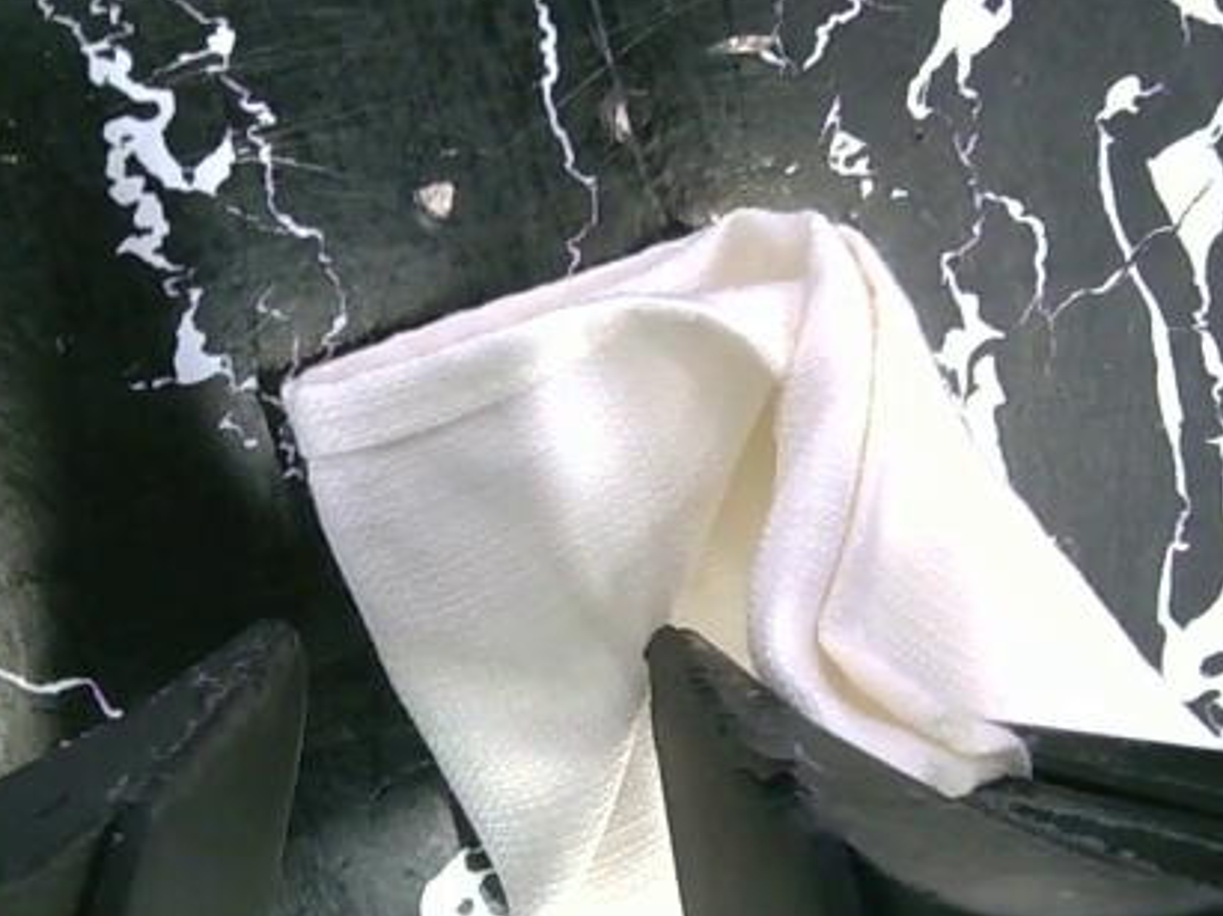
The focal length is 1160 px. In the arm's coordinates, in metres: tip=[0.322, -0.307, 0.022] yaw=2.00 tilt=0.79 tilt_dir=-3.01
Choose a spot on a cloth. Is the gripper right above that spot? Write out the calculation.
Cloth: at (706, 432)
Spot straight below the gripper: (474, 660)
Error right in the picture ≈ 0.024 m
Error up in the picture ≈ 0.029 m
Picture right, in the arm's axes = (cos(yaw), sin(yaw)) = (cos(2.00), sin(2.00)) = (-0.416, 0.909)
Picture up, in the arm's axes = (-sin(yaw), cos(yaw)) = (-0.909, -0.416)
Move = error right × picture right + error up × picture up = 0.024 × (-0.416, 0.909) + 0.029 × (-0.909, -0.416) = (-0.036, 0.010) m
Target = tip + move = (0.322, -0.307) + (-0.036, 0.010) = (0.286, -0.297) m
Distance to move = √((-0.036)² + 0.010²) = 0.037 m
Lined up (within 0.02 m)? 0.037 ≥ 0.02, so no
